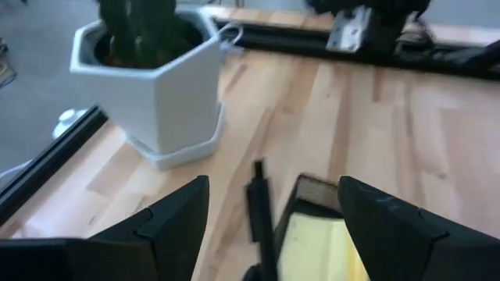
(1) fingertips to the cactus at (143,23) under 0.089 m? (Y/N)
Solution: N
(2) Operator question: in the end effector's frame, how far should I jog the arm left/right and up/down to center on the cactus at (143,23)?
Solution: left 0.101 m; up 0.077 m
